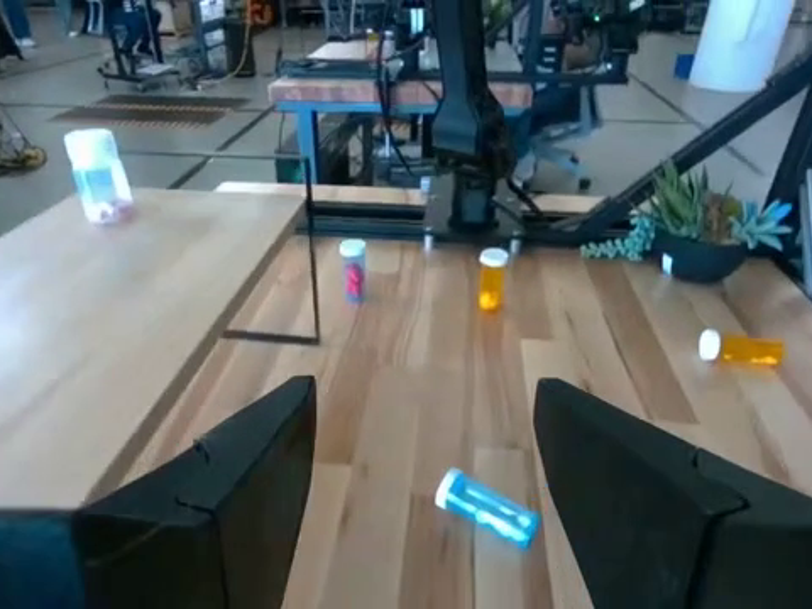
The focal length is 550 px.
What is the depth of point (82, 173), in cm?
40.2
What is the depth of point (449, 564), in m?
0.332
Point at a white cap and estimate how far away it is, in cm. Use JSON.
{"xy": [711, 337], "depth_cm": 49.7}
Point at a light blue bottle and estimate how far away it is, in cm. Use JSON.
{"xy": [467, 498], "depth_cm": 35.3}
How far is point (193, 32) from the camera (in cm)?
510.6
